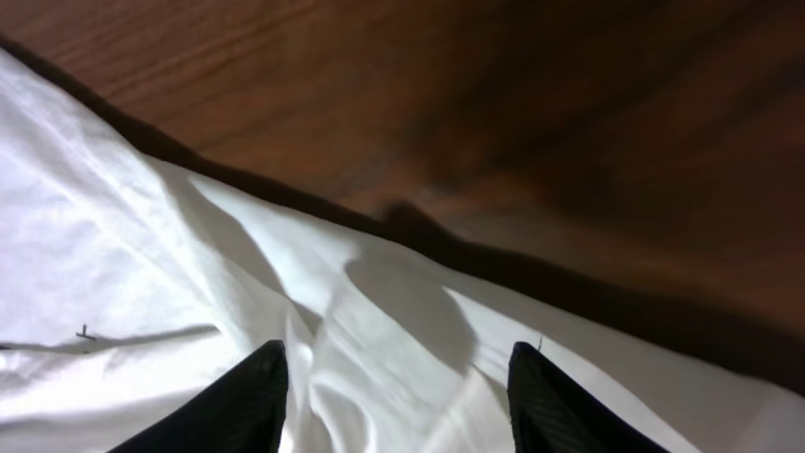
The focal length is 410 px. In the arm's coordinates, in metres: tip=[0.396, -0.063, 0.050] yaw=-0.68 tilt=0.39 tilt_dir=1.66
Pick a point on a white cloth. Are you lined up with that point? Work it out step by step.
White cloth: pixel (194, 271)
Where the gripper would land: (445, 294)
Offset right in the image ~ -0.116 m
Offset up in the image ~ 0.000 m
Image right, in the arm's axes = (cos(yaw), sin(yaw)) = (cos(-0.68), sin(-0.68)) = (0.778, -0.629)
Image up, in the arm's axes = (-sin(yaw), cos(yaw)) = (0.629, 0.778)
Move = offset right * image right + offset up * image up = -0.116 * (0.778, -0.629) + 0.000 * (0.629, 0.778) = (-0.090, 0.073) m
New position = tip + move = (0.396, -0.063) + (-0.090, 0.073) = (0.306, 0.010) m
Length of the move = sqrt((-0.090)**2 + 0.073**2) = 0.116 m
Lined up (within 0.02 m)? 0.116 >= 0.02, so no
